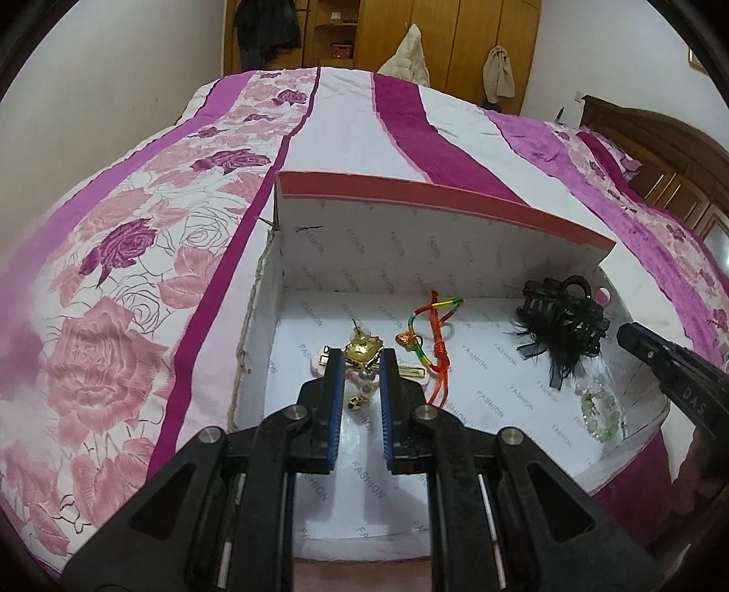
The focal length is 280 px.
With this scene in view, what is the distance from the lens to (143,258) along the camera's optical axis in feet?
0.588

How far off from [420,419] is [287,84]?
1.046 m

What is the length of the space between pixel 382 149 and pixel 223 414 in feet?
1.543

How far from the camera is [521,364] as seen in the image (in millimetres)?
168

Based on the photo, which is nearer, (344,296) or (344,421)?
(344,421)

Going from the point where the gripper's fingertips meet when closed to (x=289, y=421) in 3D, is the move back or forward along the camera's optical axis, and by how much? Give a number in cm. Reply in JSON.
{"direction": "back", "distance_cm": 5.7}

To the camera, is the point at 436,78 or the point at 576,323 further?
the point at 436,78

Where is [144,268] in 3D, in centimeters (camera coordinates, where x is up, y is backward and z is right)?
(1.7, -17.2, -17.0)

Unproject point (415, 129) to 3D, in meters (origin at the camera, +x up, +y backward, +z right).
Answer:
(0.453, -0.684, 0.157)

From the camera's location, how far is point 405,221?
0.159 metres

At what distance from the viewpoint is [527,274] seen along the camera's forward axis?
195 mm

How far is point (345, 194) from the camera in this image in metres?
0.143

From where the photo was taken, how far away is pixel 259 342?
0.124 metres

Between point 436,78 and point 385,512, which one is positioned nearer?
point 385,512

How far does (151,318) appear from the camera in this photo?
0.481 ft

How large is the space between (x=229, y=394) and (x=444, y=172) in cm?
41.8

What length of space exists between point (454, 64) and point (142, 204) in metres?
2.553

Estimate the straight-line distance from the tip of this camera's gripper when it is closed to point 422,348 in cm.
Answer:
5.5

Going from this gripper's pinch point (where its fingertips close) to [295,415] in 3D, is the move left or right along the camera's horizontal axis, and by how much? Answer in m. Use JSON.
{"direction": "left", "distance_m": 0.019}

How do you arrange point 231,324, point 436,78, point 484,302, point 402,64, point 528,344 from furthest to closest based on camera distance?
point 436,78 > point 402,64 > point 484,302 > point 528,344 > point 231,324

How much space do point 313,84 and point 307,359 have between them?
97.4cm

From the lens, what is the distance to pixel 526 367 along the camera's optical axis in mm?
166

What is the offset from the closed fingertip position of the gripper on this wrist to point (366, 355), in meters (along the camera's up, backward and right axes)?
(0.006, 0.011, 0.003)

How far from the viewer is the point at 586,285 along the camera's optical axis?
0.588 ft

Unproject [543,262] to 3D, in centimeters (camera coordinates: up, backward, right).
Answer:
(2.1, -18.7, 14.6)

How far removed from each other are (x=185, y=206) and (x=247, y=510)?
283 millimetres

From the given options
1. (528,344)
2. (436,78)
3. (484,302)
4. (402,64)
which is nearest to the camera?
(528,344)
